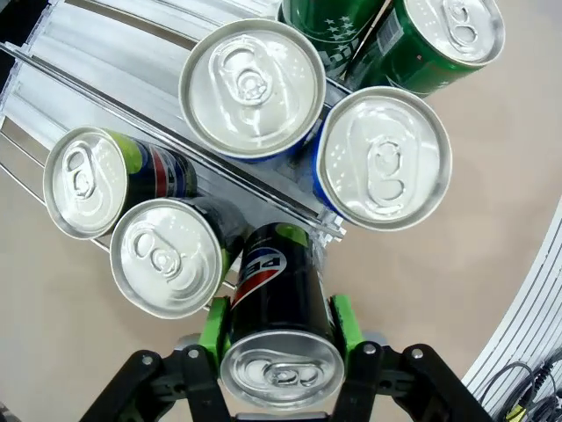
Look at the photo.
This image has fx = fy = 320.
From the camera, how far is point (x=430, y=17)?
Roughly 0.101 m.
Give the 3D distance separating point (x=409, y=241) and point (x=182, y=134).
Roughly 0.210 m.
camera to point (x=409, y=241) distance pls
Roughly 0.256 m.
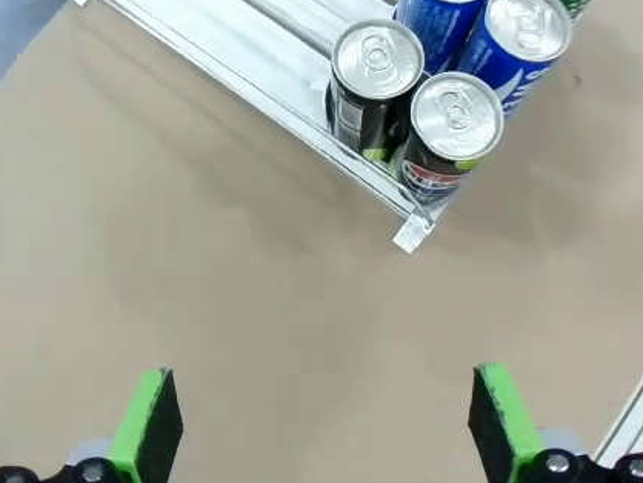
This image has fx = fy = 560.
From the camera, how far is point (x=380, y=180)?
Roughly 0.403 m.
Give the 3D distance separating point (x=82, y=276) and point (x=617, y=146).
Roughly 0.450 m.
camera to point (x=617, y=146) distance pls
Roughly 0.417 m.
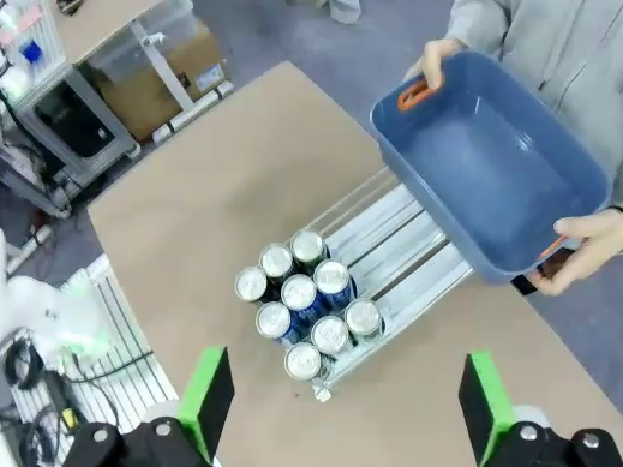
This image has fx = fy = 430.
From the camera, how far is point (x=41, y=415)?
Roughly 0.886 m.
Give the 3D distance separating point (x=238, y=148) and point (x=208, y=378).
Roughly 0.832 m.
camera to point (x=401, y=11) distance pls
Roughly 2.131 m.
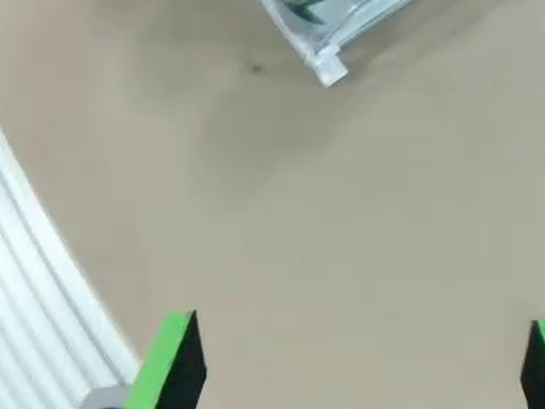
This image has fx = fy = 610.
From the camera, how far is point (x=331, y=98)?
Roughly 0.395 m.
Give the 3D distance separating point (x=331, y=98) and point (x=260, y=113).
Roughly 0.048 m.
camera to point (x=468, y=144) distance pls
Roughly 0.380 m.
